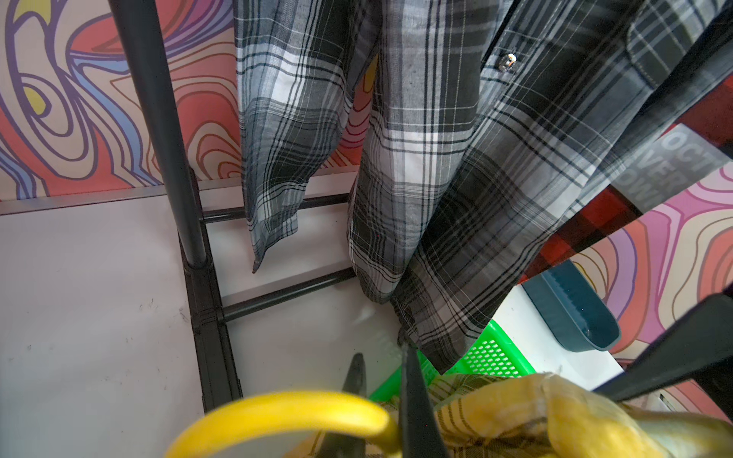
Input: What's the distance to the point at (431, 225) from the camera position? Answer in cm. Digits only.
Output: 32.2
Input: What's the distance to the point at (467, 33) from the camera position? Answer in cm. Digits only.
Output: 15.3
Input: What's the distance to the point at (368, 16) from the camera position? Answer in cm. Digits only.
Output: 19.1
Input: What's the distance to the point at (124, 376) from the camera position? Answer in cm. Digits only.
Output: 29.3
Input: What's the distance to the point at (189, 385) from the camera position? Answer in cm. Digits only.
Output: 30.9
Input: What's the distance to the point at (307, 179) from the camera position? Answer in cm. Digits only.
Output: 38.4
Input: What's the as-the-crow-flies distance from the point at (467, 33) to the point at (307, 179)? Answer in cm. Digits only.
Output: 27.9
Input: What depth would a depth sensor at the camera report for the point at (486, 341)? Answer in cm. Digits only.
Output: 41.0
